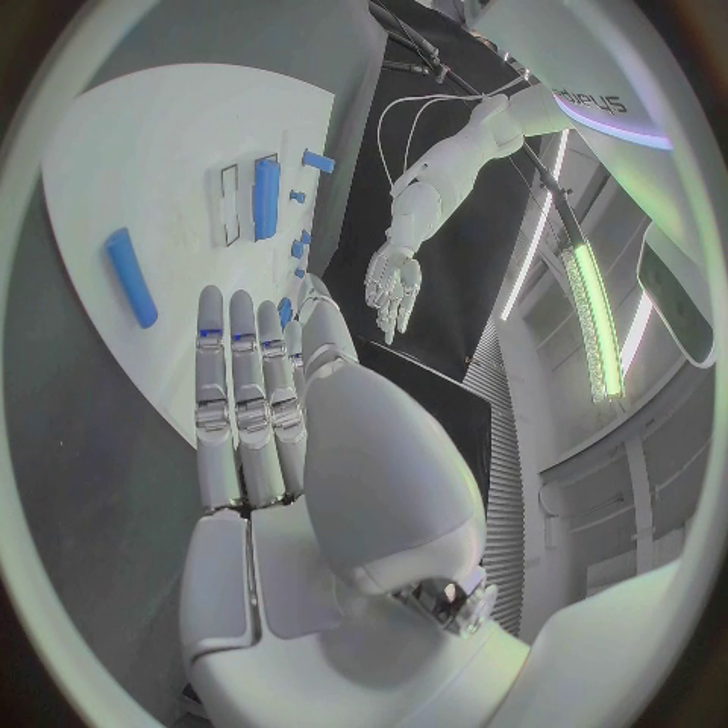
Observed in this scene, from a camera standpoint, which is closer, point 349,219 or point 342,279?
point 349,219

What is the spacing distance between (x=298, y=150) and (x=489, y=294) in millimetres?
1160

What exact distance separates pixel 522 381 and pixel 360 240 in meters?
1.94

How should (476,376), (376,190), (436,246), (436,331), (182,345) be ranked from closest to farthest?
(182,345) < (376,190) < (436,246) < (436,331) < (476,376)

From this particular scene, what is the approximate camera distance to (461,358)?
1180mm

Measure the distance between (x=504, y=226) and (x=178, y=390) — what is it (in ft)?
4.39

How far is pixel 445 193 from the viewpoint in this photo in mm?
317

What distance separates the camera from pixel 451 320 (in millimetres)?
1086

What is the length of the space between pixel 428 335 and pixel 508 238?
0.66 m

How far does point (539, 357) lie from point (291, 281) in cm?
298.1

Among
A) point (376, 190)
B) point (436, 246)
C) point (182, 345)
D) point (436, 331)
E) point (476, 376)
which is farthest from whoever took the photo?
point (476, 376)

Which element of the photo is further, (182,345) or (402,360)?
(402,360)

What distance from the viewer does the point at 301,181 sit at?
0.830 ft

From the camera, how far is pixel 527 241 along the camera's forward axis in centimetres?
198.3

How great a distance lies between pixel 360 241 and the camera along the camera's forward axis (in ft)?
2.97

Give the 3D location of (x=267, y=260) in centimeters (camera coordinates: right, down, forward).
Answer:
(-12.3, -11.4, 25.4)

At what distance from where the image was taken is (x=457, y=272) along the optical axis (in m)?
0.97

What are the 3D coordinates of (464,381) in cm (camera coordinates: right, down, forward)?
(82.1, 11.0, 142.3)

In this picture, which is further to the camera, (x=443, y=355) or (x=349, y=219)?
(x=443, y=355)

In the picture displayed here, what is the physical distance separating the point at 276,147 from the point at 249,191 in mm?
69

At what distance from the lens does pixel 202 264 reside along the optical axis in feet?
0.44

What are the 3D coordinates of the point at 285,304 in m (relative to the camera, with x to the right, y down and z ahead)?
(-0.131, -0.088, 0.360)

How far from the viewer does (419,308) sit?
1.07 metres
